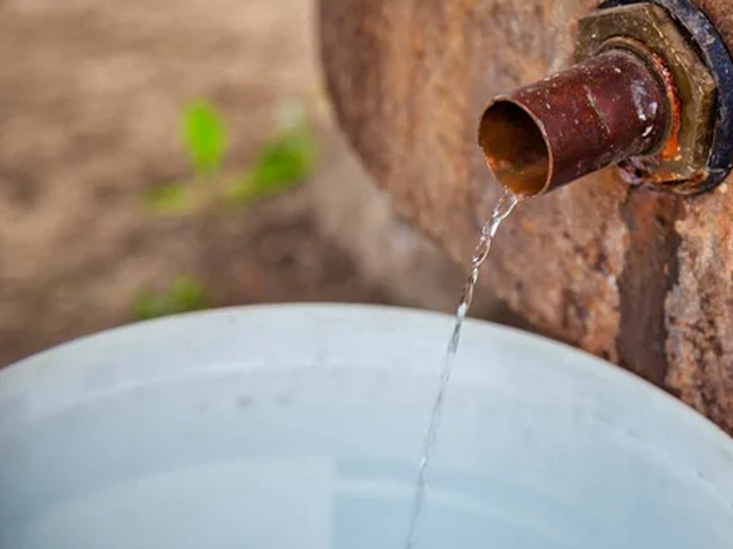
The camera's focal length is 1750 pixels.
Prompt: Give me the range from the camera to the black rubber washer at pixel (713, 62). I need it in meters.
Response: 0.471

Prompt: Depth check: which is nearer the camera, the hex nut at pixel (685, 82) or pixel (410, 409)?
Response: hex nut at pixel (685, 82)

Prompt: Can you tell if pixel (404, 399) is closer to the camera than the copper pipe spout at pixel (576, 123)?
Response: nope

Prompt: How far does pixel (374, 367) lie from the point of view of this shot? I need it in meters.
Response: 0.550

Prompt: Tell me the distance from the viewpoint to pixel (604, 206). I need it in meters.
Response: 0.532

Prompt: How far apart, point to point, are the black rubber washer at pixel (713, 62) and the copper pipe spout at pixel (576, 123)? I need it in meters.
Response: 0.041

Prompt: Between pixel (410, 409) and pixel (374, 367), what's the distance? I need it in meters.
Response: 0.020

